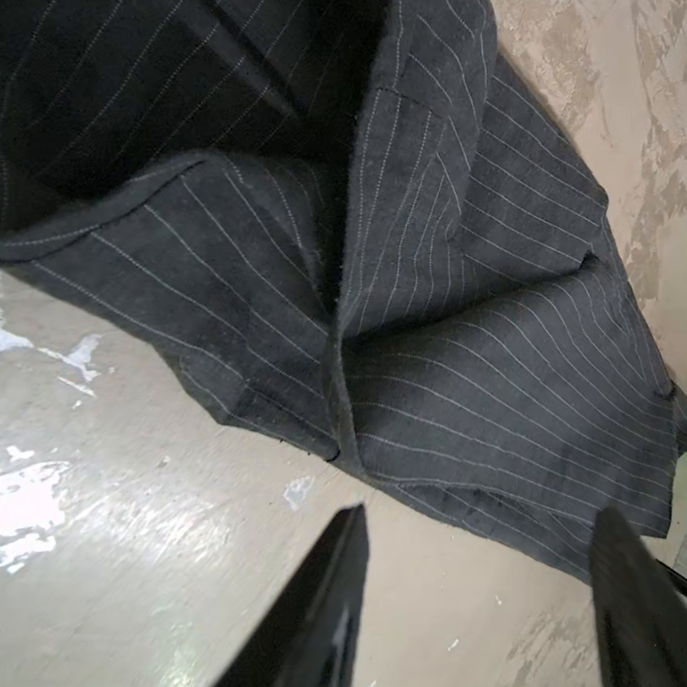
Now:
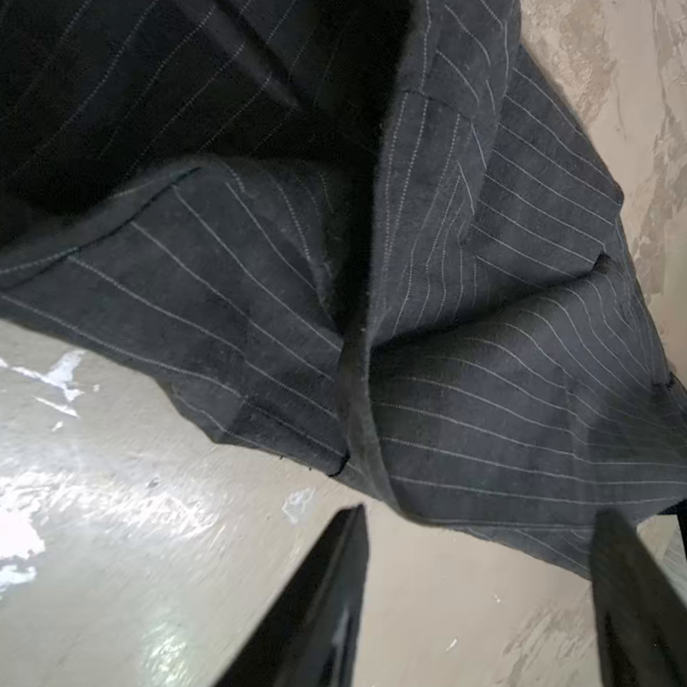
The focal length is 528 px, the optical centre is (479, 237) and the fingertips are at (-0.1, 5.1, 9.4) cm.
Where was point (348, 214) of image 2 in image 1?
[338, 208]
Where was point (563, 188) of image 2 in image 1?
[547, 190]
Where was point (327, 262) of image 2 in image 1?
[318, 250]
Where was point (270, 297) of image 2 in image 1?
[270, 288]
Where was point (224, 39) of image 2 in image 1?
[227, 53]
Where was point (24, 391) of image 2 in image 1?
[48, 370]
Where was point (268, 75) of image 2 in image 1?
[266, 84]
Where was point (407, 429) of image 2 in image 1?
[400, 412]
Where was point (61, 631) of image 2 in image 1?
[77, 601]
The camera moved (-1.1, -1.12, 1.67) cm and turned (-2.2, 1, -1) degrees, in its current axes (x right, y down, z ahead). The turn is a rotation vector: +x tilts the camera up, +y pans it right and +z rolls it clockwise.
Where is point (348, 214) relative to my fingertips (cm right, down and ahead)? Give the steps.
Same point in image 1: (338, 208)
Lens distortion: small
With the camera's turn undone = (338, 208) rotated by (2.2, -1, 1) degrees = (328, 185)
Disparity in y = 185 - 214 = -29 px
Pixels from centre = 185 - 237 = -52 px
Depth = (focal length * move down - pixels from centre * move ahead) / disparity = (528 * (-1.12) - (-52) * 1.67) / (-29) = (-591.36 - (-86.84)) / (-29) = -504.52 / (-29) = 17.4 cm
Right of the camera = (x - centre x) * depth / focal length = (348 - 479) * 17.4 / 528 = -4.3 cm
Down from the camera = (y - centre y) * depth / focal length = (214 - 237) * 17.4 / 528 = -0.8 cm
From the fingertips = (right, down, depth) - fingertips = (-4.3, -0.8, 17.4) - (-0.1, 5.1, 9.4) = (-4.2, -5.9, 8.0) cm
Would the fingertips close on that exact spot? no
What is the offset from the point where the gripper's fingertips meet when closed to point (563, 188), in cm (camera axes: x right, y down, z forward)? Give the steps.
Same point in image 1: (547, 190)
Lens distortion: small
With the camera's turn undone = (547, 190) rotated by (2.2, -1, 1) degrees = (539, 171)
Disparity in x = 539 - 563 = -24 px
Pixels from centre = 539 - 479 = 60 px
Depth = (focal length * move right - pixels from centre * move ahead) / disparity = (528 * (-1.1) - 60 * 1.67) / (-24) = (-580.8 - 100.2) / (-24) = -681 / (-24) = 28.4 cm
Right of the camera = (x - centre x) * depth / focal length = (563 - 479) * 28.4 / 528 = 4.5 cm
Down from the camera = (y - centre y) * depth / focal length = (188 - 237) * 28.4 / 528 = -2.6 cm
From the fingertips = (right, down, depth) - fingertips = (4.5, -2.6, 28.4) - (-0.1, 5.1, 9.4) = (4.6, -7.7, 19.0) cm
Would the fingertips close on that exact spot? no
